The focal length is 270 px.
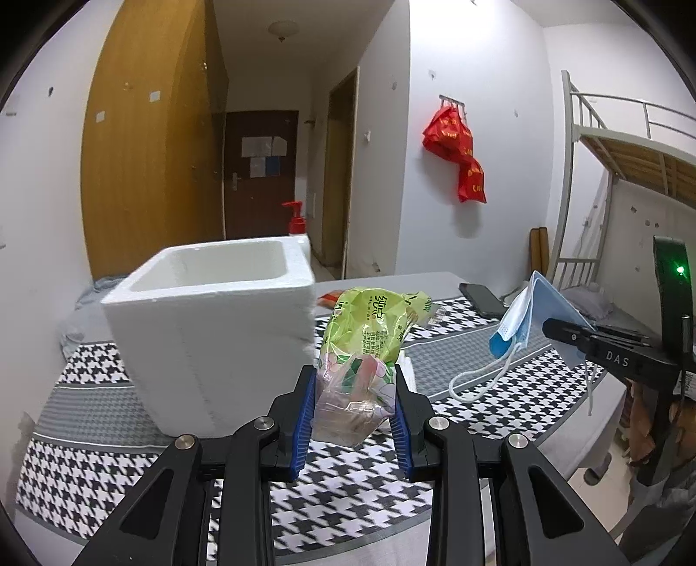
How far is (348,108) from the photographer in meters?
2.246

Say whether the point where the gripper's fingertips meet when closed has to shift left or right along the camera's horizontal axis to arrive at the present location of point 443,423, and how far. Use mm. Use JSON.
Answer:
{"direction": "right", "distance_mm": 31}

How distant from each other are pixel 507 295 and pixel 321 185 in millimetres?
2227

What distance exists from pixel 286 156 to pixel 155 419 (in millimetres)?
3896

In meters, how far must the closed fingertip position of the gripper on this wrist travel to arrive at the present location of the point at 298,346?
0.085

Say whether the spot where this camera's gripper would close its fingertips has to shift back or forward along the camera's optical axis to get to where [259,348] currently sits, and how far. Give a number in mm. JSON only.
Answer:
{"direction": "forward", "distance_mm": 65}

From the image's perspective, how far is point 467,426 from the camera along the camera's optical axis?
0.261 m

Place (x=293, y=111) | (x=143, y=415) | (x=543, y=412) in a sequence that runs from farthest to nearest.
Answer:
(x=293, y=111) → (x=543, y=412) → (x=143, y=415)

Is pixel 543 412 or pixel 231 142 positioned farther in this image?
pixel 231 142

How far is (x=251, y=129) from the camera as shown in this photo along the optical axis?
9.787 feet

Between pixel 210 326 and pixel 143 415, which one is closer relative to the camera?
pixel 210 326

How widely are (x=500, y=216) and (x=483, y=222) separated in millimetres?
203

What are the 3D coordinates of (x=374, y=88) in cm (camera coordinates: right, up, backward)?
(17.2, 152.8, -144.9)

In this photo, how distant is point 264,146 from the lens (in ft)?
10.354

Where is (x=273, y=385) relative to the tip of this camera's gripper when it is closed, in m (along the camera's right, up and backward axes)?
(-0.065, -0.035, -0.084)

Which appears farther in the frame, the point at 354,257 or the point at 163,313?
the point at 354,257

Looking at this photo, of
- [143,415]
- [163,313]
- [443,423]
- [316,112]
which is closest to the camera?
[443,423]

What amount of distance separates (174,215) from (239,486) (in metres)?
1.620

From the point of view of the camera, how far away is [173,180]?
1138mm

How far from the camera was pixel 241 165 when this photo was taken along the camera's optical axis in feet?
10.391

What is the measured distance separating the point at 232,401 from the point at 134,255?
56.43 inches

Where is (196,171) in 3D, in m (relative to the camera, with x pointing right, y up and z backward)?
(-1.198, 1.023, -1.655)

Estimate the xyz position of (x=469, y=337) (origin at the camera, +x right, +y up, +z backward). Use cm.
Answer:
(20.8, -5.9, -43.4)

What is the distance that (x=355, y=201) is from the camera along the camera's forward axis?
2026mm

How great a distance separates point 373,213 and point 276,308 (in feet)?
5.558

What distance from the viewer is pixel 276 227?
12.257ft

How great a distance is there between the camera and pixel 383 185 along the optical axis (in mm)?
1572
